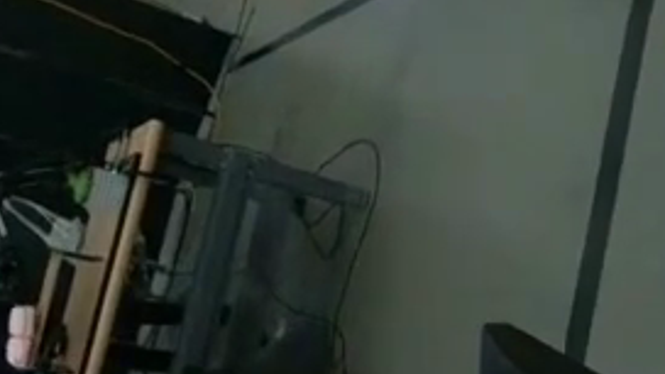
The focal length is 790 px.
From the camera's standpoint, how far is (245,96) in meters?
4.327

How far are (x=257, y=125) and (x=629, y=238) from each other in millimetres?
2507

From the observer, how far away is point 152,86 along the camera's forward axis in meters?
4.301

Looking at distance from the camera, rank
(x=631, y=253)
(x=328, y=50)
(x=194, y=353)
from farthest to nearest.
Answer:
(x=328, y=50)
(x=194, y=353)
(x=631, y=253)

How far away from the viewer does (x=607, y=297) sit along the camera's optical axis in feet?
5.859

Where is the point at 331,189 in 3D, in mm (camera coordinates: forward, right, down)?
(2943, -5, 12)

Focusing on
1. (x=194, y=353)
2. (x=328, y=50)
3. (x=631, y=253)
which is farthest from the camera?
(x=328, y=50)

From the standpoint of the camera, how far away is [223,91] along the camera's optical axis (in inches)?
183.98

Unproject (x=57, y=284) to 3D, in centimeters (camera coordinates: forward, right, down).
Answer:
(267.7, -93.6, 33.4)

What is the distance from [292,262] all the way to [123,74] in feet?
5.581

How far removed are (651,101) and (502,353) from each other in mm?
1913

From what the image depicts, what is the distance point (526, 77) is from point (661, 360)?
95.8 cm

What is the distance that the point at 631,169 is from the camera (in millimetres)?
1841

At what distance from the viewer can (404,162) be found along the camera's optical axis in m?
2.726

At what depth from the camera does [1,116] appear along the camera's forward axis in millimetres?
3952

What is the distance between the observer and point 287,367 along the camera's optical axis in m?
0.088

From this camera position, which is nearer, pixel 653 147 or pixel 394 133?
pixel 653 147

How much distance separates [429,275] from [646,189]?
0.798 metres

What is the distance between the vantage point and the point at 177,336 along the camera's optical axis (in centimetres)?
262.0

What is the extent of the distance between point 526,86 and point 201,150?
108.3 centimetres

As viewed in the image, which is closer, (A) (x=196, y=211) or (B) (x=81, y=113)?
(A) (x=196, y=211)

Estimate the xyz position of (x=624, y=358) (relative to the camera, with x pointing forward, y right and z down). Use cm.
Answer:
(169.4, 63.3, 37.2)
